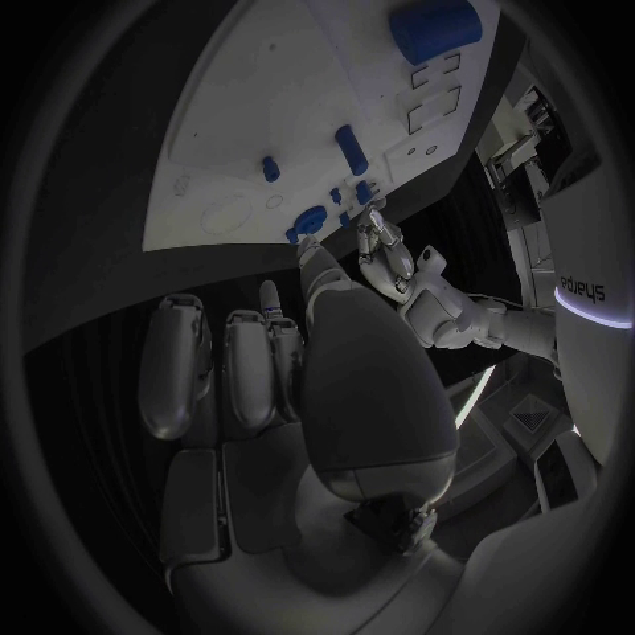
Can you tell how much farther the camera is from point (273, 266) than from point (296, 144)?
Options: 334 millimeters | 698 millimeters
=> 334 millimeters
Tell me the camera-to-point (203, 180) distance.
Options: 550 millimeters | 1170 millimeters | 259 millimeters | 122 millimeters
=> 122 millimeters
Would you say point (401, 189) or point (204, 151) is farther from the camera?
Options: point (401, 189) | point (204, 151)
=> point (401, 189)
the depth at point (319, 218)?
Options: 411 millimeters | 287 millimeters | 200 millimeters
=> 287 millimeters
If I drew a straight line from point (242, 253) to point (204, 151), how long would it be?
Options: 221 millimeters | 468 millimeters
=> 221 millimeters
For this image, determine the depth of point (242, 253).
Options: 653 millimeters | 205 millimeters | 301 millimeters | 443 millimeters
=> 301 millimeters
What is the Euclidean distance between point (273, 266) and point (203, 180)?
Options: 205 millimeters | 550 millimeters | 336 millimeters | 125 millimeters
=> 336 millimeters
